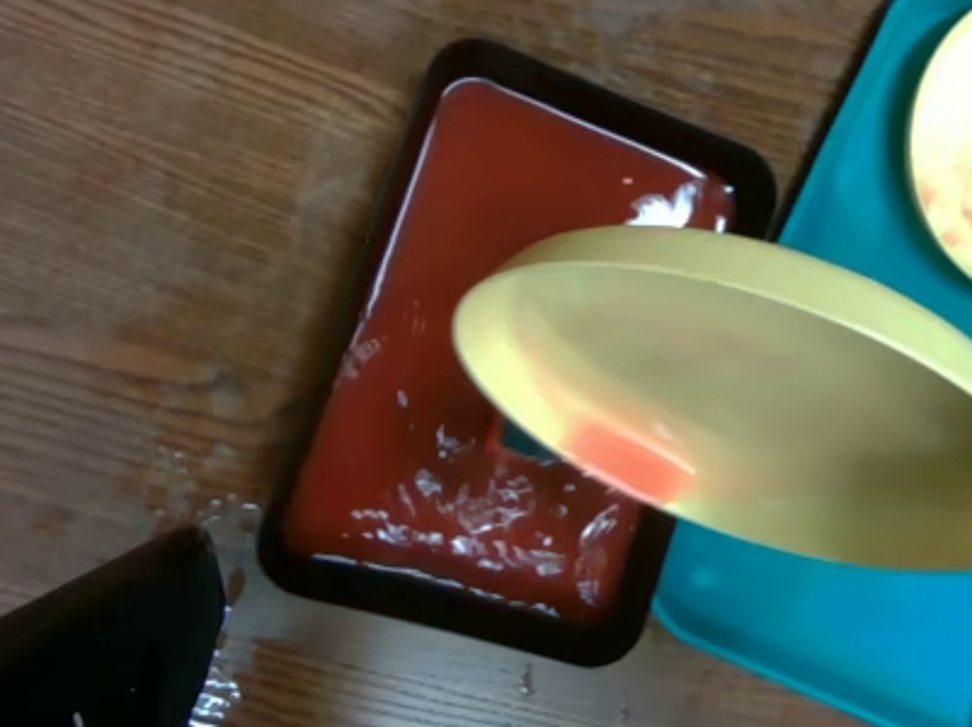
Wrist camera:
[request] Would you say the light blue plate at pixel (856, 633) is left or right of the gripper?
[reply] Easy: right.
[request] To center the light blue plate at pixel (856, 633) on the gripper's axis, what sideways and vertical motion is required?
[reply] It's 145 mm to the right and 301 mm down in the gripper's frame.
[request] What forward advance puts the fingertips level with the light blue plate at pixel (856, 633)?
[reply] About 248 mm along the axis.
